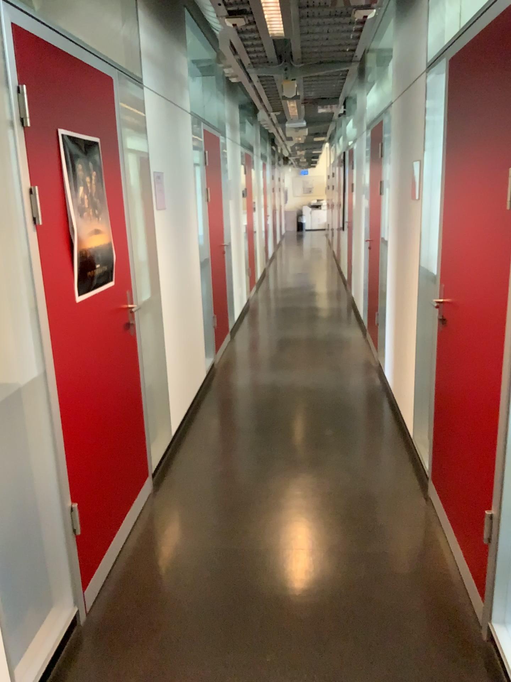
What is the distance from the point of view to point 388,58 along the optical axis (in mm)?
3943

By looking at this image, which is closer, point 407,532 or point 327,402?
point 407,532

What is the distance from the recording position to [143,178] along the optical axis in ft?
10.7

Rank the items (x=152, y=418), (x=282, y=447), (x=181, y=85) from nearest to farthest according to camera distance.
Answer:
(x=152, y=418)
(x=282, y=447)
(x=181, y=85)

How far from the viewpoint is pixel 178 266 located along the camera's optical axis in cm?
400

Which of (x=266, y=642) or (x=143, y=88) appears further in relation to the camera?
(x=143, y=88)

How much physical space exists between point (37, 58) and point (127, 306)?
1.31m

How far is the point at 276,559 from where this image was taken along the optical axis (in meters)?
2.49

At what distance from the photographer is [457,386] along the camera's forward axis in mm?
2324

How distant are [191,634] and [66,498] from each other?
687 millimetres

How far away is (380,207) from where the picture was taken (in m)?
4.58

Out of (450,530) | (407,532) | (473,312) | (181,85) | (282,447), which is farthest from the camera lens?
(181,85)

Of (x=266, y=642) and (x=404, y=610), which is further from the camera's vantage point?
(x=404, y=610)

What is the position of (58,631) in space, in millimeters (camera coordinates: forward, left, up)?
(2014, 693, -1054)

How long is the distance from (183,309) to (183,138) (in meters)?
1.22

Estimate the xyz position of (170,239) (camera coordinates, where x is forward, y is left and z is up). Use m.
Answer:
(3.81, 0.56, 0.63)

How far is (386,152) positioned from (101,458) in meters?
3.11

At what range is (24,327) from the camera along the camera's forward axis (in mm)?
1843

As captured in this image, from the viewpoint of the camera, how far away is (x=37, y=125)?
1.87 m

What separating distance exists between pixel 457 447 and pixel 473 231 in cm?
85

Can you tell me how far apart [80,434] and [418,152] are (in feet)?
7.97

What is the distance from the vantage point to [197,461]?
346cm

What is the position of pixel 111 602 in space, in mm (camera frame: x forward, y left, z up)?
(2277, 571, -1074)
